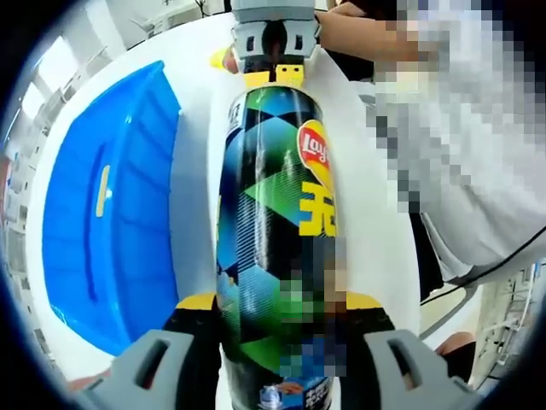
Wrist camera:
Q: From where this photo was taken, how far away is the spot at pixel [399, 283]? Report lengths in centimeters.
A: 12.6
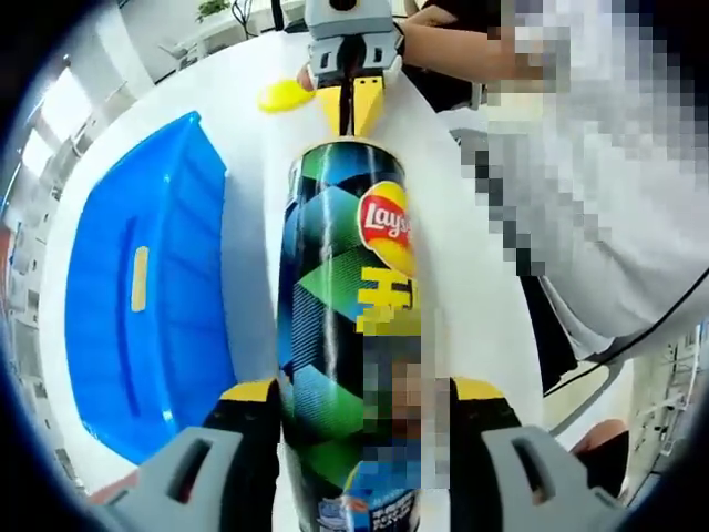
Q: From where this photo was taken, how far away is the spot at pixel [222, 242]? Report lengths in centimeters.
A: 15.7
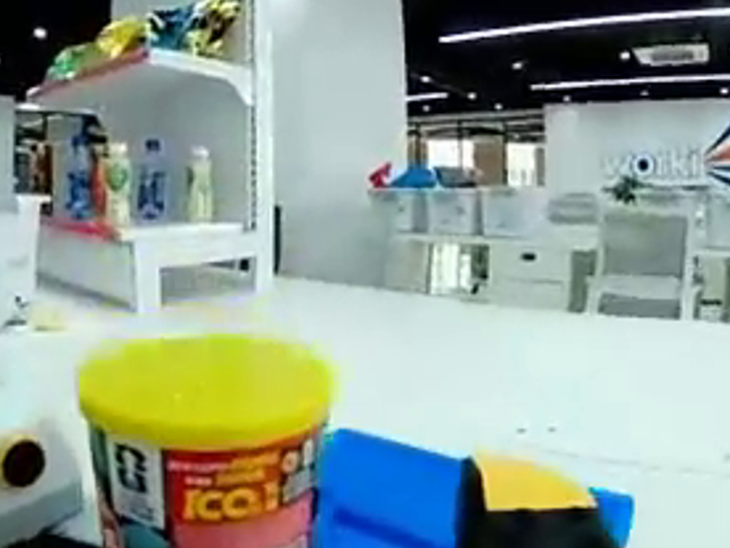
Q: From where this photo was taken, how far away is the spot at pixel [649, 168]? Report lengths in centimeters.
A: 708.9
